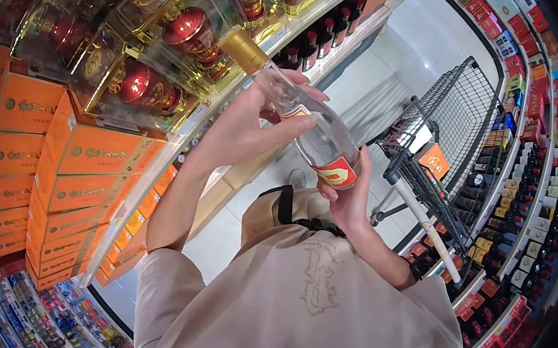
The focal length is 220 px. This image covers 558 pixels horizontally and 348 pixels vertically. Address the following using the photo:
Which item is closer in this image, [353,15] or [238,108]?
[238,108]

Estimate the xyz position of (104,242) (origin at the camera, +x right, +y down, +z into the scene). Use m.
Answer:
(-0.577, 0.238, 0.517)

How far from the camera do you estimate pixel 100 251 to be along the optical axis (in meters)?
0.527

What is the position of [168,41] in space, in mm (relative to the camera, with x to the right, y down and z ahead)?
(-193, -241, 295)

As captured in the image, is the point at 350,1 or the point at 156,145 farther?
the point at 350,1

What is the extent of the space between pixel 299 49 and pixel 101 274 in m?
1.343

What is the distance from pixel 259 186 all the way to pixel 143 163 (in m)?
0.979

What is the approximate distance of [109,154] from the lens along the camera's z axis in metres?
0.333

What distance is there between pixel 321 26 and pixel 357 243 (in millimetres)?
731

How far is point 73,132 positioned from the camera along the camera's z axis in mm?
221

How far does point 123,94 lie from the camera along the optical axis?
0.967 ft

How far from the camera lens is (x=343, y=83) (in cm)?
135.1

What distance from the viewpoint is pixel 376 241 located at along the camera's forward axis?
0.328 meters

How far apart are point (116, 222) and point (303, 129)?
23.49 inches

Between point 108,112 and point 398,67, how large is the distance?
1757 mm

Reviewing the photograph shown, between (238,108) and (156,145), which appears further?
(156,145)

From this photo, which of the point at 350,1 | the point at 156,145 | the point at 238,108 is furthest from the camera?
the point at 350,1

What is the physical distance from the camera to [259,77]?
0.214 metres

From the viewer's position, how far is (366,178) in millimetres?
295

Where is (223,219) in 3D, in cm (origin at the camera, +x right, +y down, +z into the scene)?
(-39.0, 32.5, 146.0)

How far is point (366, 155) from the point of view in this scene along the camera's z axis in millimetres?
291

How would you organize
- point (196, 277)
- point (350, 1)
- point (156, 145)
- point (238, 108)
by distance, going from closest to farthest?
point (238, 108), point (196, 277), point (156, 145), point (350, 1)

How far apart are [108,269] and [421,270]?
1.790 metres
